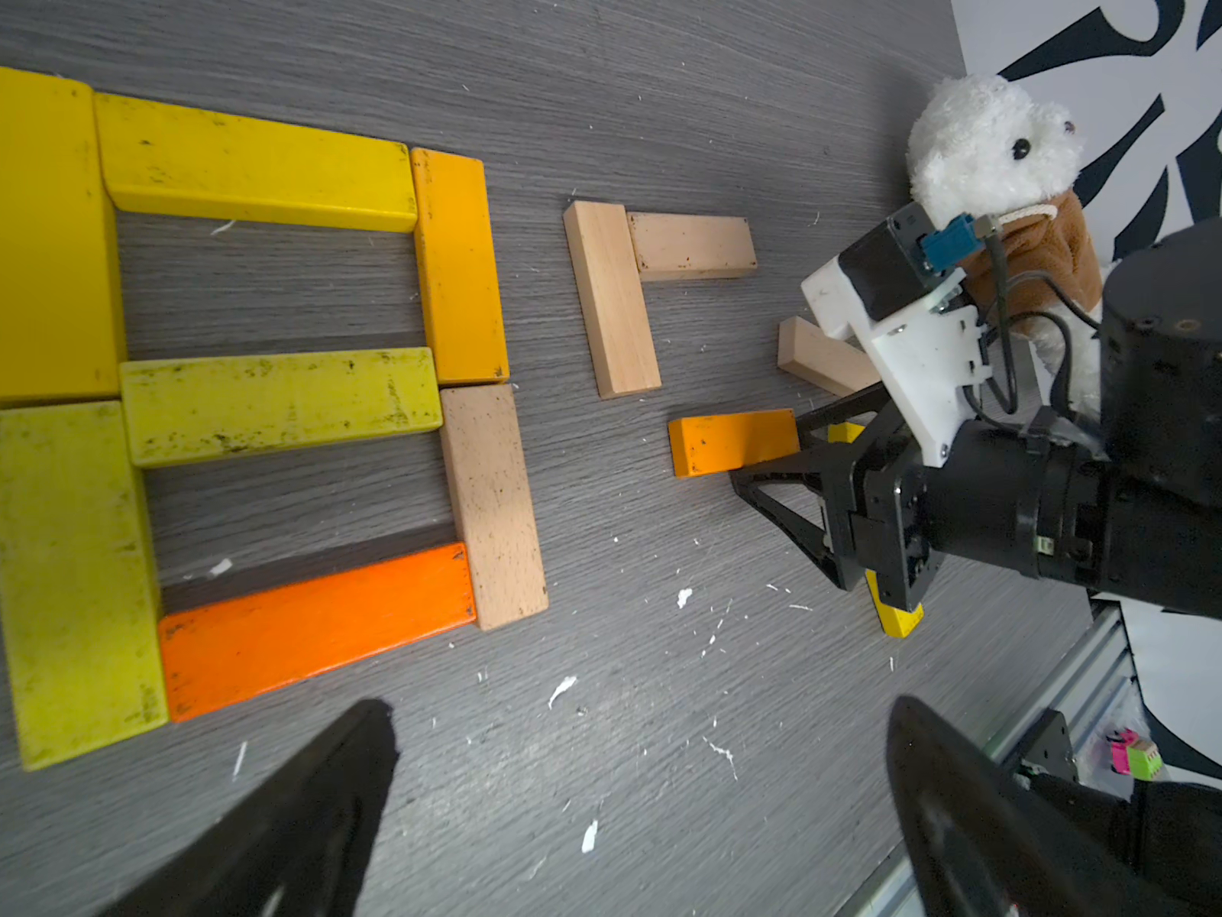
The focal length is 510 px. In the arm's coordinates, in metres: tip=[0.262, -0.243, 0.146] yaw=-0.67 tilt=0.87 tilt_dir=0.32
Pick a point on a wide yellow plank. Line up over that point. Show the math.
Wide yellow plank: pixel (60, 482)
Spot straight below the gripper: (445, 643)
Error right in the picture ~ -0.112 m
Error up in the picture ~ 0.049 m
Picture right, in the arm's axes = (cos(yaw), sin(yaw)) = (cos(-0.67), sin(-0.67)) = (0.784, -0.621)
Picture up, in the arm's axes = (-sin(yaw), cos(yaw)) = (0.621, 0.784)
Move = error right * picture right + error up * picture up = -0.112 * (0.784, -0.621) + 0.049 * (0.621, 0.784) = (-0.057, 0.108) m
Target = tip + move = (0.262, -0.243) + (-0.057, 0.108) = (0.205, -0.135) m
Length of the move = sqrt((-0.057)**2 + 0.108**2) = 0.122 m
Lined up before the move (within 0.02 m)? 0.122 >= 0.02, so no
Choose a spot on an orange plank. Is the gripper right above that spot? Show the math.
Orange plank: pixel (239, 647)
Spot straight below the gripper: (445, 643)
Error right in the picture ~ -0.066 m
Error up in the picture ~ 0.005 m
Picture right, in the arm's axes = (cos(yaw), sin(yaw)) = (cos(-0.67), sin(-0.67)) = (0.784, -0.621)
Picture up, in the arm's axes = (-sin(yaw), cos(yaw)) = (0.621, 0.784)
Move = error right * picture right + error up * picture up = -0.066 * (0.784, -0.621) + 0.005 * (0.621, 0.784) = (-0.049, 0.045) m
Target = tip + move = (0.262, -0.243) + (-0.049, 0.045) = (0.213, -0.198) m
Length of the move = sqrt((-0.049)**2 + 0.045**2) = 0.067 m
Lined up (within 0.02 m)? 0.067 >= 0.02, so no
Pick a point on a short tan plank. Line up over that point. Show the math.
Short tan plank: pixel (478, 434)
Spot straight below the gripper: (445, 643)
Error right in the picture ~ 0.002 m
Error up in the picture ~ 0.076 m
Picture right, in the arm's axes = (cos(yaw), sin(yaw)) = (cos(-0.67), sin(-0.67)) = (0.784, -0.621)
Picture up, in the arm's axes = (-sin(yaw), cos(yaw)) = (0.621, 0.784)
Move = error right * picture right + error up * picture up = 0.002 * (0.784, -0.621) + 0.076 * (0.621, 0.784) = (0.049, 0.058) m
Target = tip + move = (0.262, -0.243) + (0.049, 0.058) = (0.311, -0.185) m
Length of the move = sqrt(0.049**2 + 0.058**2) = 0.076 m
Lined up before the move (within 0.02 m)? 0.076 >= 0.02, so no
